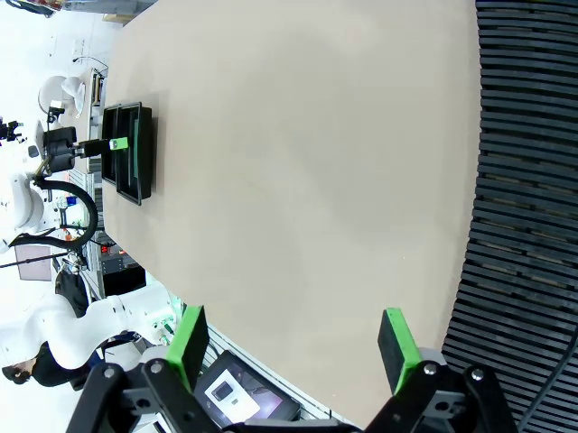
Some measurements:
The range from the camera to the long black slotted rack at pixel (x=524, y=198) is 17.8 centimetres.
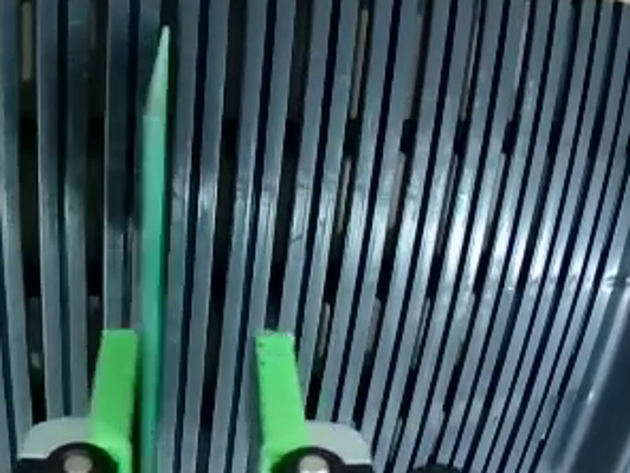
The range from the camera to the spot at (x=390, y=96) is 18.8 centimetres.
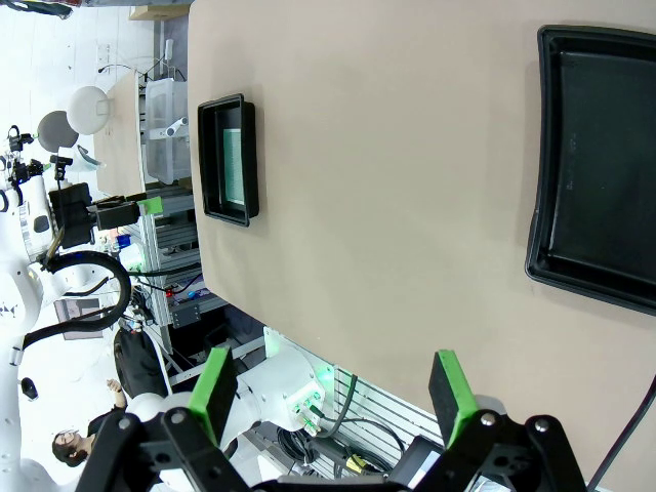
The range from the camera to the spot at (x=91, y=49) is 225.7 centimetres.
